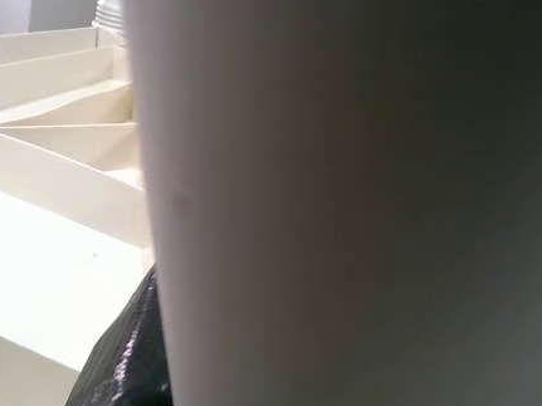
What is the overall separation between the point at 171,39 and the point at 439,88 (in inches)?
1.12

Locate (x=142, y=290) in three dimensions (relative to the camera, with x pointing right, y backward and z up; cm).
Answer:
(-1.9, -7.6, -1.3)

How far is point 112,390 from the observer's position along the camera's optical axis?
63mm

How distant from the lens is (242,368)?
0.202 feet

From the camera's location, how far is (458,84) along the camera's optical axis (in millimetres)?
46

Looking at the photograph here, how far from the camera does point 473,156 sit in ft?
0.16

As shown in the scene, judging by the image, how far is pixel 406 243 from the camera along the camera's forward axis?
0.173ft

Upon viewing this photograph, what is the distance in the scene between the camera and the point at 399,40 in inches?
1.78

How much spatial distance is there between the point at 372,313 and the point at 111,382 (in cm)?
3.3

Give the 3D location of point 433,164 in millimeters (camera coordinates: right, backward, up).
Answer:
(16, -49, 4)

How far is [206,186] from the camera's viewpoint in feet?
0.19

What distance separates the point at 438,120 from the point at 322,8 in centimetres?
1.5

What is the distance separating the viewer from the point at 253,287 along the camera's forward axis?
0.06m

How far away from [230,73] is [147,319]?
3.7 cm

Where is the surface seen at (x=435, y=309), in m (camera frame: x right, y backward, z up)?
(0.018, -0.056, -0.012)

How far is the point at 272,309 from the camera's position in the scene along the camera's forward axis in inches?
2.29

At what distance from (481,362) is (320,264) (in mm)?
23
